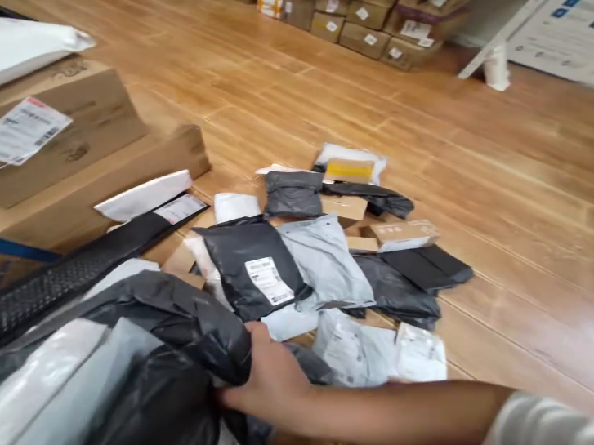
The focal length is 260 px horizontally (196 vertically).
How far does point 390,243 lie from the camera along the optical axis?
71.3cm

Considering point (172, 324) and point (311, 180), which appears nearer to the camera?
point (172, 324)

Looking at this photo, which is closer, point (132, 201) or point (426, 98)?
point (132, 201)

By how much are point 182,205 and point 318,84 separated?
3.233 feet

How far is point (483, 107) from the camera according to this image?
1.326m

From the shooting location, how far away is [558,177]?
1.144 metres

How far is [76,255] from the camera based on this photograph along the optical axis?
51.9cm

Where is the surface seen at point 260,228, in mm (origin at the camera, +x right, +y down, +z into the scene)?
(-103, 19, 713)

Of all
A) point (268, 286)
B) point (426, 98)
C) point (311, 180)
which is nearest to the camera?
point (268, 286)

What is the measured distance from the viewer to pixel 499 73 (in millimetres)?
1350

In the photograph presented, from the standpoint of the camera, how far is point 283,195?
0.608m

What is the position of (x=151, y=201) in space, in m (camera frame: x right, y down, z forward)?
(-0.375, -0.070, 0.627)

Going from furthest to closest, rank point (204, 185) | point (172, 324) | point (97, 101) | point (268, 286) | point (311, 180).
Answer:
1. point (204, 185)
2. point (311, 180)
3. point (268, 286)
4. point (97, 101)
5. point (172, 324)

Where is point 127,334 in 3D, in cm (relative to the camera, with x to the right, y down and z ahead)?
(-14.5, 12.5, 22.8)

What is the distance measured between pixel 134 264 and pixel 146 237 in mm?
103

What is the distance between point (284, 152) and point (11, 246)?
778 millimetres

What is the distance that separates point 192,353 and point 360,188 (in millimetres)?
578

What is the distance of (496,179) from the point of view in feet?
3.522

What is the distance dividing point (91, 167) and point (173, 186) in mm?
182

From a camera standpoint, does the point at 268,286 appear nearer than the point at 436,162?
Yes

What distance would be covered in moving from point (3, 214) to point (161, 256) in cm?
34.5

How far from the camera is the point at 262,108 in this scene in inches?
38.08

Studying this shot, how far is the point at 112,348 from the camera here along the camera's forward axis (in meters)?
0.221
